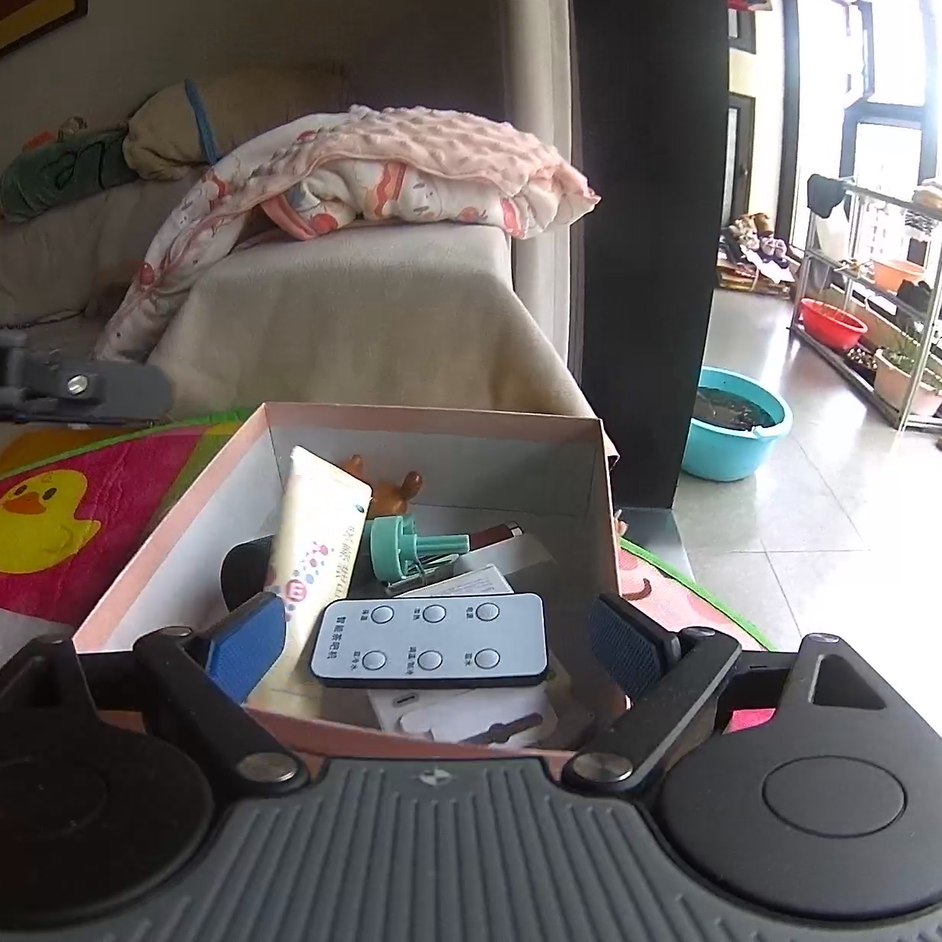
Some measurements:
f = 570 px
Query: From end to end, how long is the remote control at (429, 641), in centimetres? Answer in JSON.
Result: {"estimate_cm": 8.1}
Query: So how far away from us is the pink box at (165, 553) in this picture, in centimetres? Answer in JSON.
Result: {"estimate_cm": 22.8}
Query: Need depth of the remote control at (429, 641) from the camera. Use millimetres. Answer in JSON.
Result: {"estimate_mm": 194}
